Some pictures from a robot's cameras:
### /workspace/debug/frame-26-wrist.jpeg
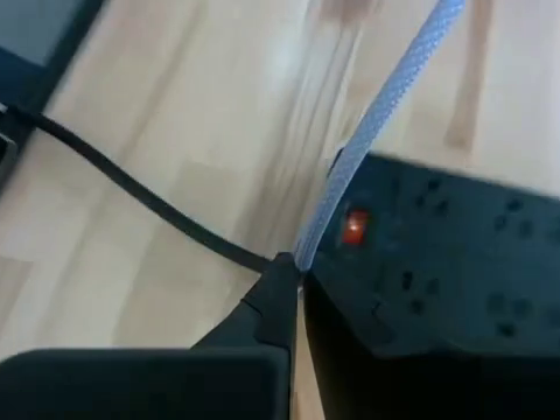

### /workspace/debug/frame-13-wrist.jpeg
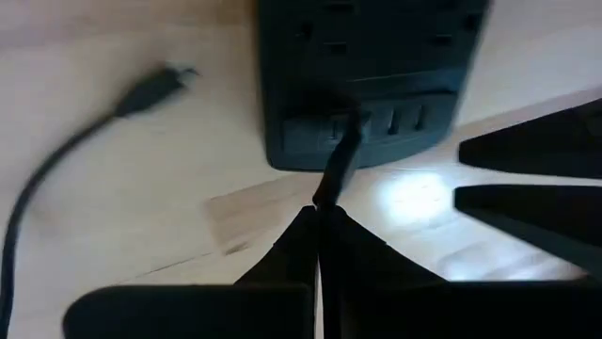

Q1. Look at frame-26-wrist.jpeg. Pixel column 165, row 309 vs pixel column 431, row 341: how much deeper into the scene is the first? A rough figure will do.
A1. approx. 17 cm

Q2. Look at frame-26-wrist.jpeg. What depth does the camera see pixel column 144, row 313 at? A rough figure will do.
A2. approx. 23 cm

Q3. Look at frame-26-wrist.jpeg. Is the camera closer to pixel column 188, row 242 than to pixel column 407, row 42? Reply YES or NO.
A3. YES

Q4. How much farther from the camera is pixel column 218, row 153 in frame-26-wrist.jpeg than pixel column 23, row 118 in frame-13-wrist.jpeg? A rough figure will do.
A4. 14 cm

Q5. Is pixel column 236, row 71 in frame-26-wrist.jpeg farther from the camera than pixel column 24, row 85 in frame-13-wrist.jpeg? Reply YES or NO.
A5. YES

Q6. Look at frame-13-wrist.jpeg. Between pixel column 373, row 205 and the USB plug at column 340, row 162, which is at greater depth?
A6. pixel column 373, row 205

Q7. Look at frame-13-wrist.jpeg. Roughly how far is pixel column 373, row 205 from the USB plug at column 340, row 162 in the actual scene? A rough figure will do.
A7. approx. 12 cm

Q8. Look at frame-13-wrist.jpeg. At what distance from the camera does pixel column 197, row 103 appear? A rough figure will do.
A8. approx. 14 cm

